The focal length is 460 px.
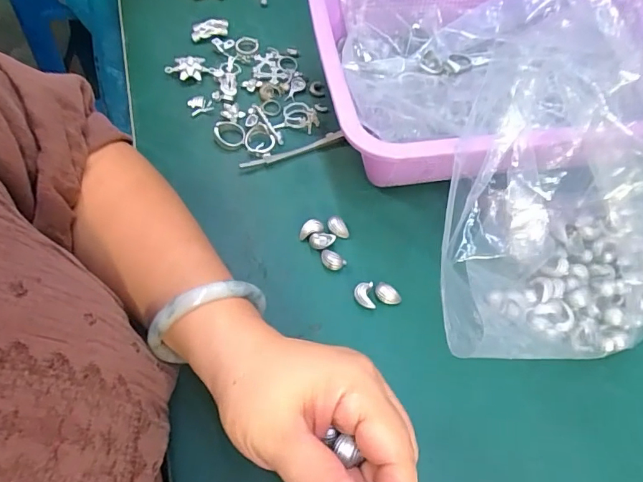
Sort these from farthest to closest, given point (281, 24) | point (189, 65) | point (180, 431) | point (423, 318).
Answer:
point (281, 24) → point (189, 65) → point (423, 318) → point (180, 431)

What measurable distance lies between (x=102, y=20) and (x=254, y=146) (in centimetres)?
63.8

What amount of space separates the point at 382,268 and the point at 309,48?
0.830 feet

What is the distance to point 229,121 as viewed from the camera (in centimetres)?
41.2

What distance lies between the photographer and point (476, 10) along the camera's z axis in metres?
0.43

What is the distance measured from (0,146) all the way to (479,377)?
0.30 meters

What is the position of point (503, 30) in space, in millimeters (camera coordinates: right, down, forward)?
(163, -189, 417)

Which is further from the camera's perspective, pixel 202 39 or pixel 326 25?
pixel 202 39

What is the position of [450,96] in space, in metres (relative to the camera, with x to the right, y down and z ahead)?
(0.110, -0.122, 0.394)

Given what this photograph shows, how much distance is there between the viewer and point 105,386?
20.0 centimetres

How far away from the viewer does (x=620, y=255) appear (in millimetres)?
336

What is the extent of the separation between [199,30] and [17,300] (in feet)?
1.21

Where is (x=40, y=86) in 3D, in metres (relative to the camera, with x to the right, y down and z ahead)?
(-0.157, -0.086, 0.259)

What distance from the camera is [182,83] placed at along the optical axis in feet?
1.43

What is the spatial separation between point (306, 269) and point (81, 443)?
0.656ft

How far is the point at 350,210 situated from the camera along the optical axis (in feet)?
1.25

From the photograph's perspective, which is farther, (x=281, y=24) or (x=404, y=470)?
(x=281, y=24)

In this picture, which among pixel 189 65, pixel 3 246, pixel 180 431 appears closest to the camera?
pixel 3 246

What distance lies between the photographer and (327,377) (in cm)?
20.7

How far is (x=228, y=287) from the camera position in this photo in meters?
0.25

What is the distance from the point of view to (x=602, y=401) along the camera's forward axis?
1.018ft

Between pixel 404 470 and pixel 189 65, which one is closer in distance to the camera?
pixel 404 470

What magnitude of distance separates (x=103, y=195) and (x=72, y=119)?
4.7cm
